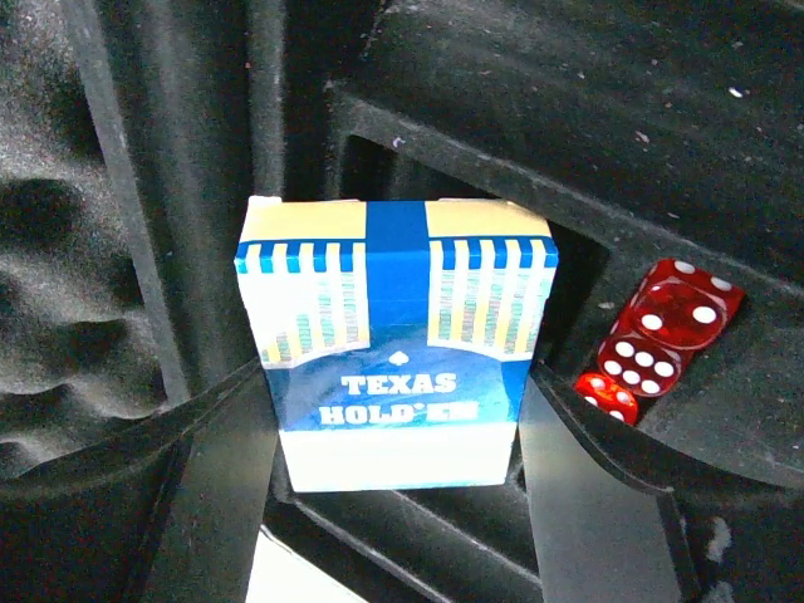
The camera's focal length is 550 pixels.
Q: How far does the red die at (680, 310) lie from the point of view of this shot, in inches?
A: 4.5
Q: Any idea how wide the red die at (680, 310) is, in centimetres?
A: 1.8
